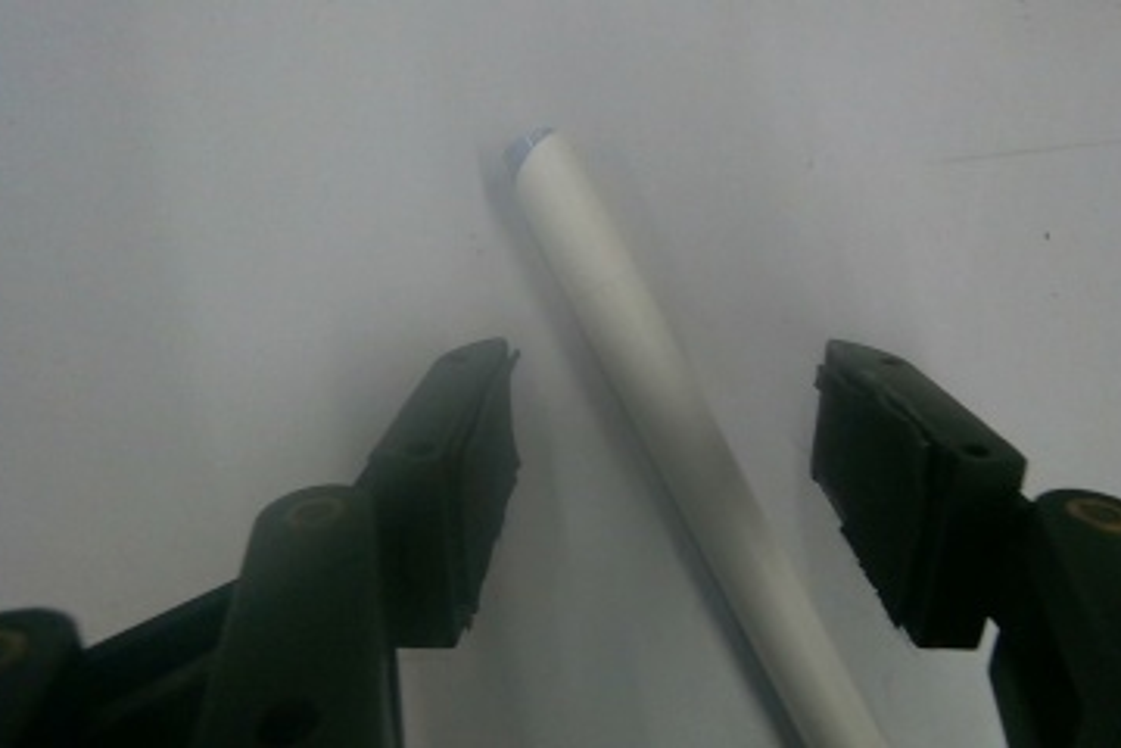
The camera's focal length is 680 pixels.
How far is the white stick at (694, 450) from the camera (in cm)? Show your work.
True size ≈ 1.2 cm
Edge pixels: (659, 470), (722, 436)
Apparent size = √((722 − 659)² + (470 − 436)²) = 72 px
Distance from the camera = focal length × true size / apparent size = 680 × 1.2 / 72 = 11.3 cm
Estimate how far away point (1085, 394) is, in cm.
15.2
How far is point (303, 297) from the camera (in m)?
0.112
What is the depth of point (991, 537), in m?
0.073
